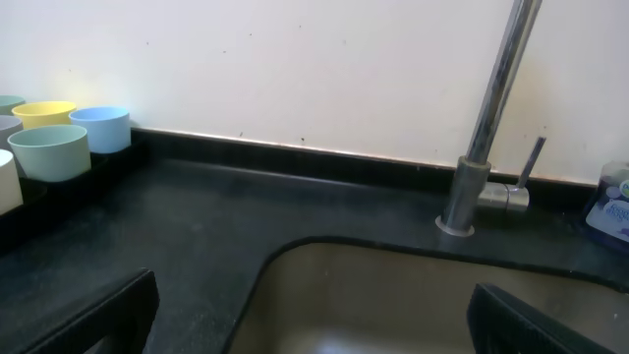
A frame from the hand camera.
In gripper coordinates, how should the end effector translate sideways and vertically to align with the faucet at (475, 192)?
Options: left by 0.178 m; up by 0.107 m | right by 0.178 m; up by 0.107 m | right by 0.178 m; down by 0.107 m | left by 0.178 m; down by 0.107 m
right by 0.178 m; down by 0.107 m
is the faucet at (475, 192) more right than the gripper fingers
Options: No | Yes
Yes
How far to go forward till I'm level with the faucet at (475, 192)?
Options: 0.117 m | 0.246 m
0.246 m
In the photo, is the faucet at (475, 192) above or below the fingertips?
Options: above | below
above
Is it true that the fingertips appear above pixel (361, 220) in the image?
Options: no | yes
no
